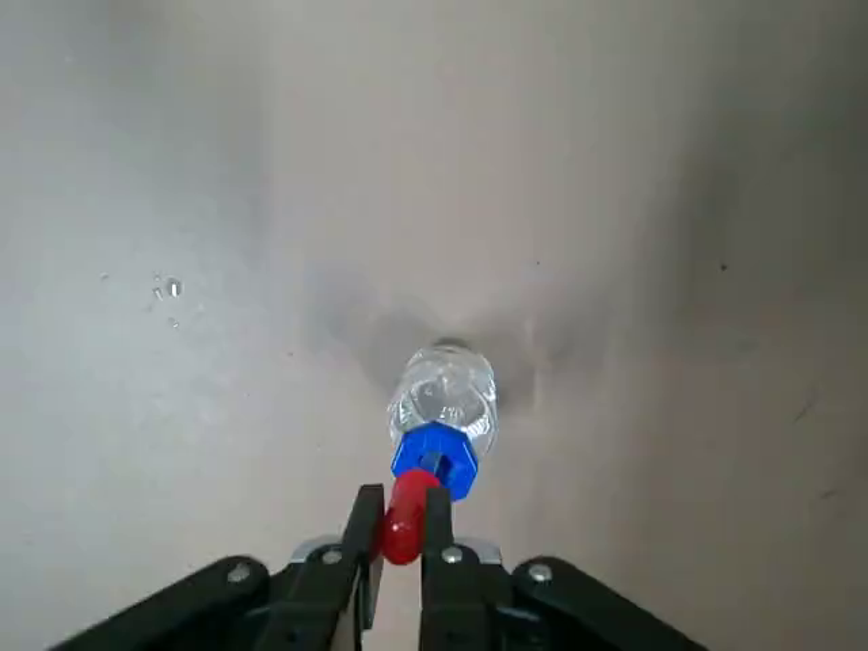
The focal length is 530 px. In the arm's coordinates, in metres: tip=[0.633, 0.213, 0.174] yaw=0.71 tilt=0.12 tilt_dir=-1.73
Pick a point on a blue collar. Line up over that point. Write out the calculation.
Blue collar: pixel (437, 459)
Where the gripper would land: (429, 431)
Offset right in the image ~ 0.003 m
Offset up in the image ~ -0.010 m
Image right, in the arm's axes = (cos(yaw), sin(yaw)) = (cos(0.71), sin(0.71)) = (0.758, 0.652)
Image up, in the arm's axes = (-sin(yaw), cos(yaw)) = (-0.652, 0.758)
Move = offset right * image right + offset up * image up = 0.003 * (0.758, 0.652) + (-0.010) * (-0.652, 0.758) = (0.009, -0.006) m
Target = tip + move = (0.633, 0.213) + (0.009, -0.006) = (0.642, 0.207) m
Length of the move = sqrt(0.009**2 + (-0.006)**2) = 0.011 m
Already lined up (within 0.02 m)? 0.011 < 0.02, so yes
